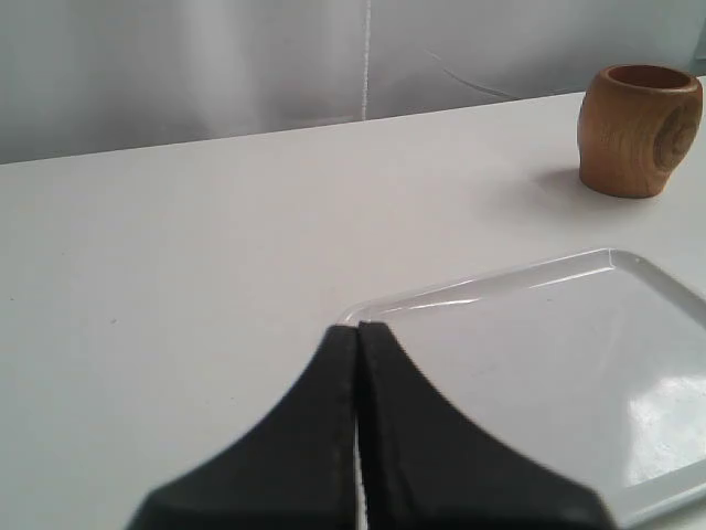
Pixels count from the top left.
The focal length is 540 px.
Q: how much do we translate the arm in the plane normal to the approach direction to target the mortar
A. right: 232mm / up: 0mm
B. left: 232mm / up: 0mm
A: A. right: 232mm / up: 0mm
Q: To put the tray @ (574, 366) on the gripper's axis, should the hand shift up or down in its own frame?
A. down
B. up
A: A. down
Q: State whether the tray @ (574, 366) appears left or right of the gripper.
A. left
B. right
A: B. right
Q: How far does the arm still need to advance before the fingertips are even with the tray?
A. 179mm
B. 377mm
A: A. 179mm
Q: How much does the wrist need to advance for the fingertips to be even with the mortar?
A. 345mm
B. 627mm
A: A. 345mm
